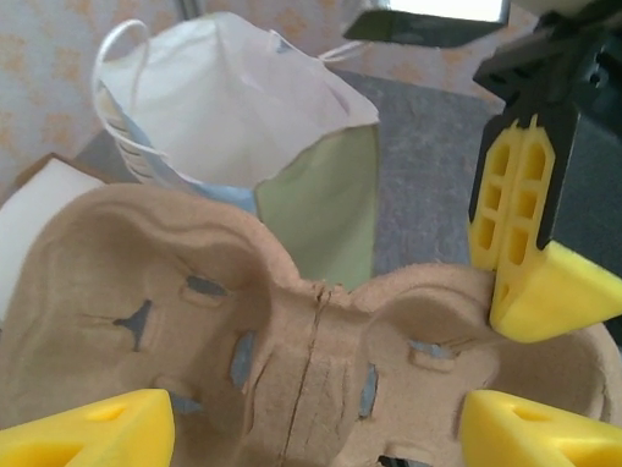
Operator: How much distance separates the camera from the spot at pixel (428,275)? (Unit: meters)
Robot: roughly 0.15 metres
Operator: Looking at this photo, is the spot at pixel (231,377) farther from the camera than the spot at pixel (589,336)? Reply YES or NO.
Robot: YES
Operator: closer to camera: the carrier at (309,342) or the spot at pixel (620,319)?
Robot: the carrier at (309,342)
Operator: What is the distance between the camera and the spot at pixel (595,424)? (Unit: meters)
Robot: roughly 0.07 metres
